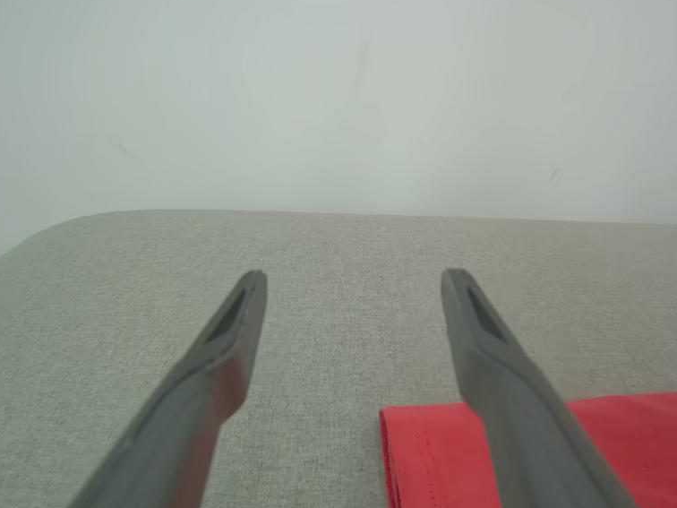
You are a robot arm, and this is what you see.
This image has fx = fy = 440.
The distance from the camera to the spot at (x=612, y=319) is 29 centimeters.
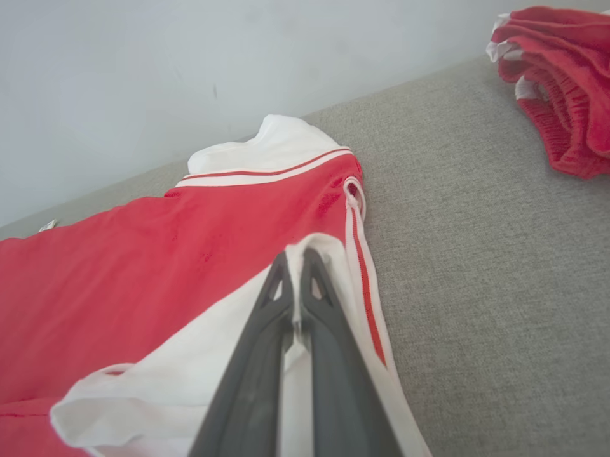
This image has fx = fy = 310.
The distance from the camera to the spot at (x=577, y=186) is 16 centimeters.
